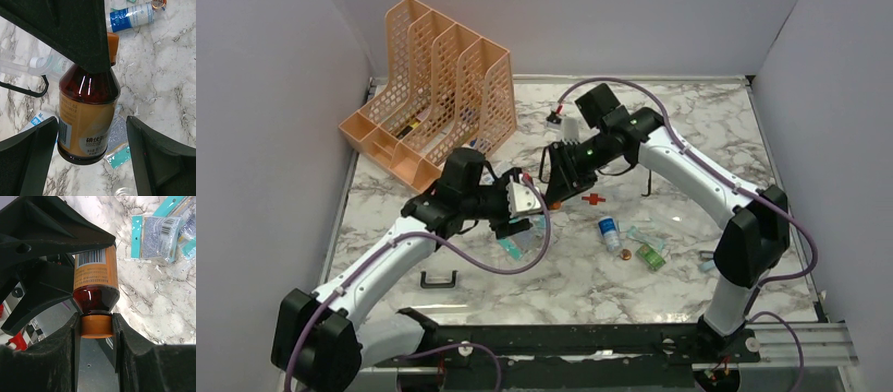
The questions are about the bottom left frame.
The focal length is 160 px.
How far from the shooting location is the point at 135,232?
0.977ft

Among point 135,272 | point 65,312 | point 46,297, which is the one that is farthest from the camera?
point 65,312

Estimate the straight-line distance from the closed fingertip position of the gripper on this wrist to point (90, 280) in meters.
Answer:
0.033

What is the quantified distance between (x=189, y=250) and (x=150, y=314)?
14.9cm

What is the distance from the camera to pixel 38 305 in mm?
179

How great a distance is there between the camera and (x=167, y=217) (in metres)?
0.242

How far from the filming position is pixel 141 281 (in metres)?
0.324

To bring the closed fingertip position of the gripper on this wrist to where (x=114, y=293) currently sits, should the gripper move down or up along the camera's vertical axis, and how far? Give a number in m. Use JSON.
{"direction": "up", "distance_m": 0.019}

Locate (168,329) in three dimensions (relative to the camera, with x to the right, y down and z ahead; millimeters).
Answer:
(141, 70, 312)

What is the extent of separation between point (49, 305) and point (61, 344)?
0.119 metres

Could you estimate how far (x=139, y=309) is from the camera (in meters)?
0.350

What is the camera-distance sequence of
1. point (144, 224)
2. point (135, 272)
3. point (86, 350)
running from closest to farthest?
1. point (86, 350)
2. point (144, 224)
3. point (135, 272)

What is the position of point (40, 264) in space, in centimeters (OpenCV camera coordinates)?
(-7.1, -3.7, 20.5)

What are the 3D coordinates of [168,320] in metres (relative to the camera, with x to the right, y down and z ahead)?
(0.137, 0.052, 0.308)

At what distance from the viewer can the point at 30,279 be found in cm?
19.2

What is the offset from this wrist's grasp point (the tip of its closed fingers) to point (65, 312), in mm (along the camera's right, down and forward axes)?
(-118, 48, 437)

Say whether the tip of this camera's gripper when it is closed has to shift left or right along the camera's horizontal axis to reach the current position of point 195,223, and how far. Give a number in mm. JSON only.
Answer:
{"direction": "right", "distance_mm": 136}

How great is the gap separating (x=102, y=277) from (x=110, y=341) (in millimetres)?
71

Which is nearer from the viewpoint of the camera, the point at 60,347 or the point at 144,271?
the point at 60,347

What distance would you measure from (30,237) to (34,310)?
83 mm

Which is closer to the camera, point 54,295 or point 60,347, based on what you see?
point 60,347

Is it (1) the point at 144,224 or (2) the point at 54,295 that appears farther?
(1) the point at 144,224

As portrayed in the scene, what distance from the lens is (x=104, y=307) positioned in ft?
0.459

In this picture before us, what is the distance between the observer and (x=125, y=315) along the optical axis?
15.18 inches

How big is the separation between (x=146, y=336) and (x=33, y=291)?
0.884 ft

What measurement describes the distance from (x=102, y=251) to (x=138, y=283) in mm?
198

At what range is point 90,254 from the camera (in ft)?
0.485
